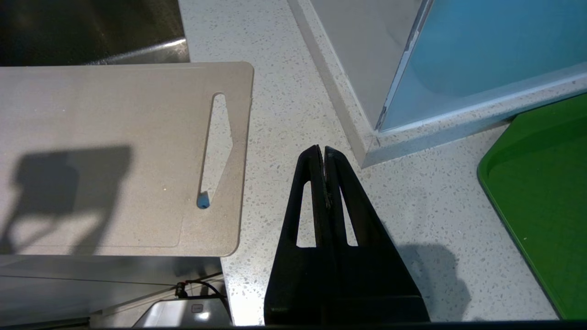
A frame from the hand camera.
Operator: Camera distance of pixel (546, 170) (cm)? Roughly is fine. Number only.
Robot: 33
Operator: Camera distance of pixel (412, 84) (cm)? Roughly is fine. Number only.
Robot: 25
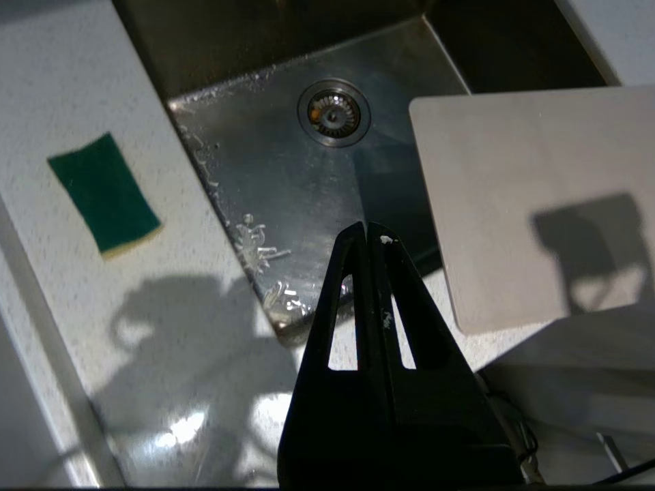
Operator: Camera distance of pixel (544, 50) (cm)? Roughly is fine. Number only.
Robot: 59
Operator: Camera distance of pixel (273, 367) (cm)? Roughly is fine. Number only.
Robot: 38
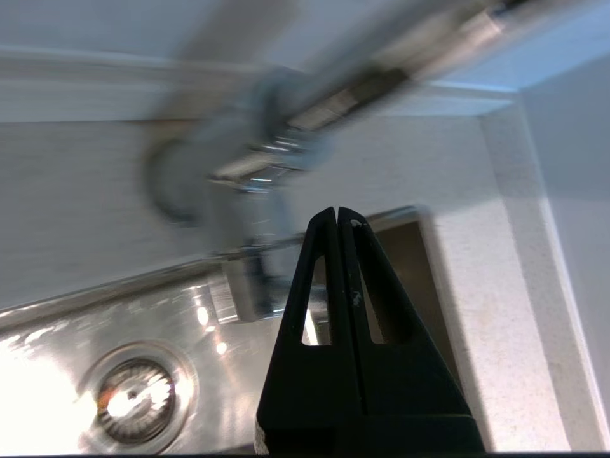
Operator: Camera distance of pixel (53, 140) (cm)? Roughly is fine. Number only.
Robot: 24
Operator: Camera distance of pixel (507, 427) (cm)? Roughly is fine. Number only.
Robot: 46
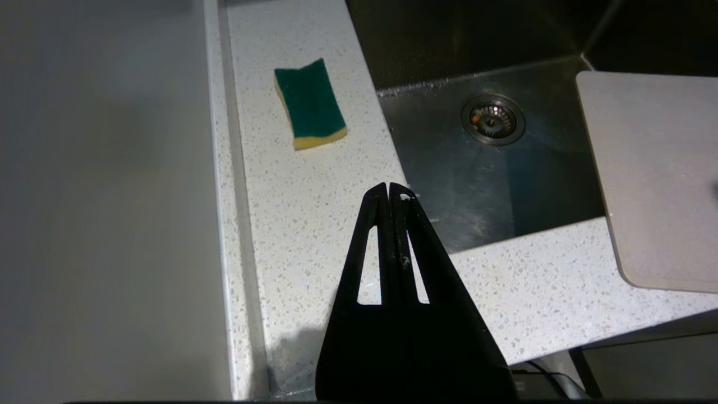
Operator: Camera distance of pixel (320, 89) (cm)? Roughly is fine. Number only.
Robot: 36
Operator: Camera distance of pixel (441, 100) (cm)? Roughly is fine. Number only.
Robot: 69
